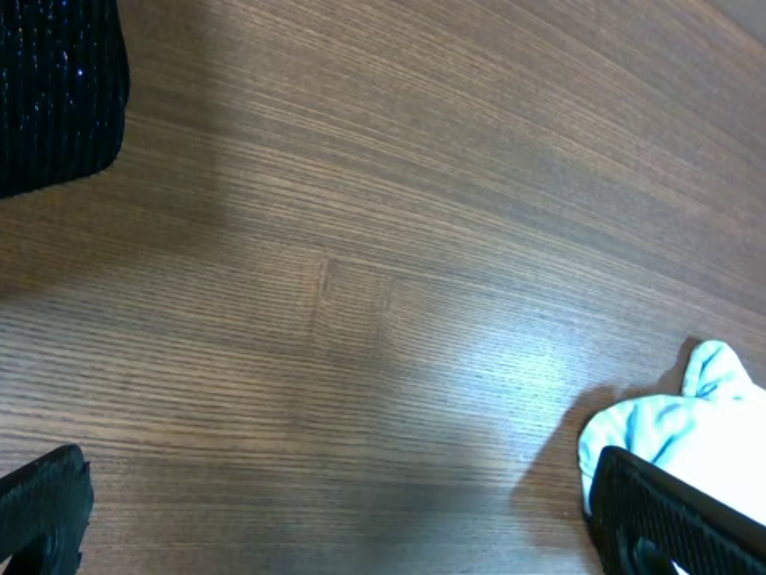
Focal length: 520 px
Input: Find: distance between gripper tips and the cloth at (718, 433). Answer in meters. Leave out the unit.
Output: 0.341
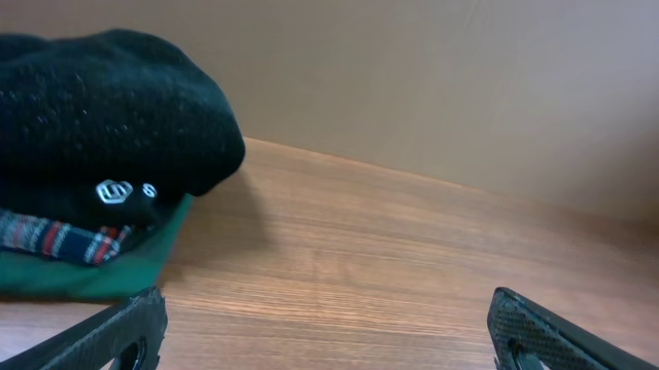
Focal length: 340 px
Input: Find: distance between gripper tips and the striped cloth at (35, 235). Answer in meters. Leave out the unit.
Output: 0.256
